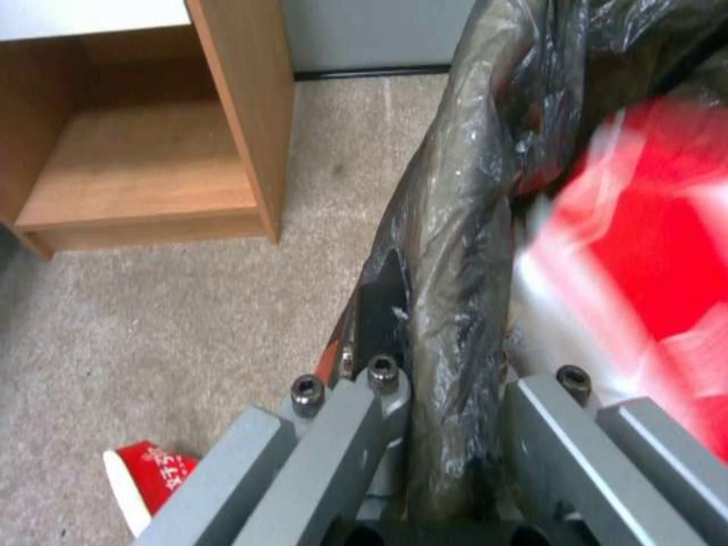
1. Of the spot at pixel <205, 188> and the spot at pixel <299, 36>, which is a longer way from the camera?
The spot at pixel <299, 36>.
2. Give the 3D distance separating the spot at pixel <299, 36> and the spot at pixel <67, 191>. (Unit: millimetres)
447 mm.
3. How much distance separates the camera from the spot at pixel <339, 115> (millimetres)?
713 mm.
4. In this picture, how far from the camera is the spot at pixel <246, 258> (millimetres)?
584 mm.
